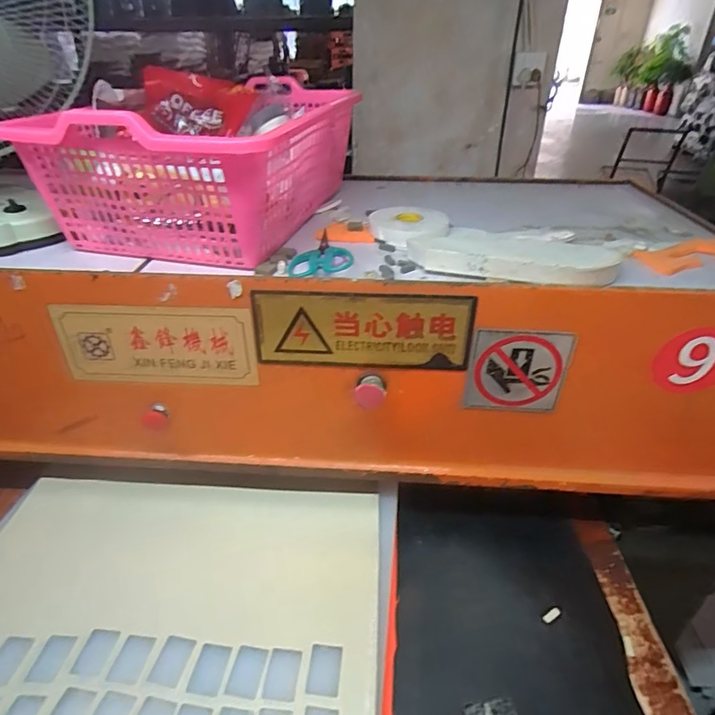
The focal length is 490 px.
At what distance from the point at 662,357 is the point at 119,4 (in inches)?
99.08

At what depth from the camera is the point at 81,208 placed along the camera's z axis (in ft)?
2.14

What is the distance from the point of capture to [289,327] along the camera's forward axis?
63.8 centimetres

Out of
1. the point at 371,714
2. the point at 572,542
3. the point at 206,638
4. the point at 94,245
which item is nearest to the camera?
the point at 371,714

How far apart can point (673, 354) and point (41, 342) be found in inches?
33.15

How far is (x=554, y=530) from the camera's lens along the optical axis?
0.79 m

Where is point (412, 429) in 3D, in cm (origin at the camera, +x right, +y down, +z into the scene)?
(7.9, 10.5, 71.3)

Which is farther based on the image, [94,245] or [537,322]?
[94,245]

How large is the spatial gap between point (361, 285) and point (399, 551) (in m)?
0.42

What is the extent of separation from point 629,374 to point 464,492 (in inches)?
13.06

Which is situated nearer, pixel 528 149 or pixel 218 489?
pixel 218 489

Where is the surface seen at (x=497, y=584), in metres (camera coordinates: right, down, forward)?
(0.201, 0.327, 0.712)

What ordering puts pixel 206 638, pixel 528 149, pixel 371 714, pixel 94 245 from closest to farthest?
pixel 371 714
pixel 206 638
pixel 94 245
pixel 528 149

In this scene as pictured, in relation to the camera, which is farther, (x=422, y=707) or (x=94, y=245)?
(x=94, y=245)

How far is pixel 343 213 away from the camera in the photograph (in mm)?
857

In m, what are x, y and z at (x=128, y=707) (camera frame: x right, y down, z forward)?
(-0.250, 0.382, 0.528)

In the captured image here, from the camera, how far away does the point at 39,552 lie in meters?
0.71

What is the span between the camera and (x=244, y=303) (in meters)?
0.62

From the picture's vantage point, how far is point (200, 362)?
67.4 centimetres

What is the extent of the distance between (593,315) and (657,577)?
1.752 feet

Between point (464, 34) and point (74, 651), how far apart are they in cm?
168.3

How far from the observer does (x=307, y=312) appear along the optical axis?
624 millimetres

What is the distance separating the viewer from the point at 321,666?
57.5cm
